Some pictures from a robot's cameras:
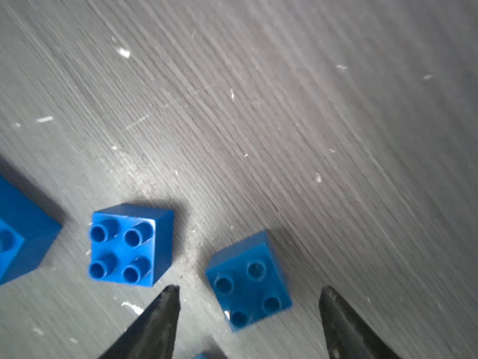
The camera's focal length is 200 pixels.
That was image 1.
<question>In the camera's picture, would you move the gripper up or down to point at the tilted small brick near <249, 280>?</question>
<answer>up</answer>
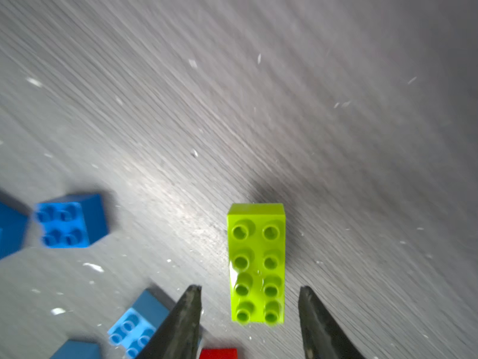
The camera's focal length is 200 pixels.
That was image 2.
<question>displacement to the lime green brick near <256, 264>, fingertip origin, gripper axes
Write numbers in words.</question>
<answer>left by two millimetres, up by two millimetres, forward by fifteen millimetres</answer>
